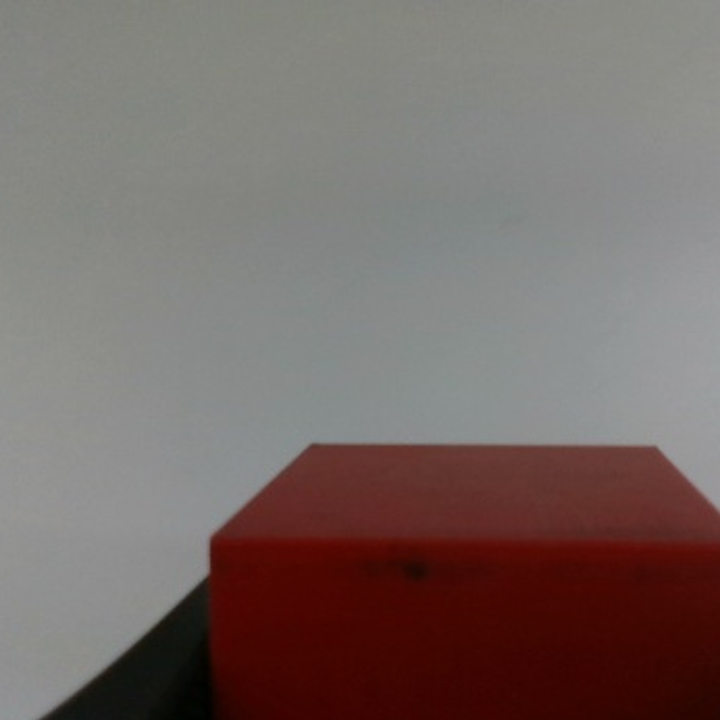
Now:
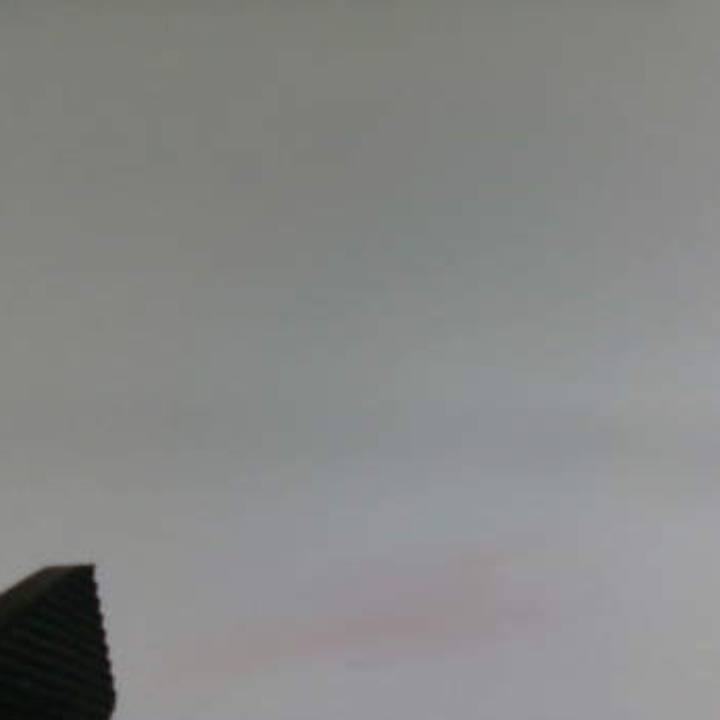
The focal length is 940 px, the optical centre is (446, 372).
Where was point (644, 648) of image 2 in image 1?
out of view
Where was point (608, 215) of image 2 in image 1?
out of view
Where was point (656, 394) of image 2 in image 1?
out of view
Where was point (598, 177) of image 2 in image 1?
out of view
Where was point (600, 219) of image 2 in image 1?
out of view
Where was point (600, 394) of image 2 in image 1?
out of view
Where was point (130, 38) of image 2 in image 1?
out of view
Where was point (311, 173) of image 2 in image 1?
out of view
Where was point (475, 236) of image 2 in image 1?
out of view
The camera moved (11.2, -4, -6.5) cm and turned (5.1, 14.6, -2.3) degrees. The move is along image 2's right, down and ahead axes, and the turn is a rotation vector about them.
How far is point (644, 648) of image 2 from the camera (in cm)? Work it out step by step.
Same point in image 1: out of view, so can't triangulate
Estimated depth ≈ 34.5 cm
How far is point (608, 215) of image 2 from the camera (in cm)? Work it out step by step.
Same point in image 1: out of view, so can't triangulate
Estimated depth ≈ 37.6 cm
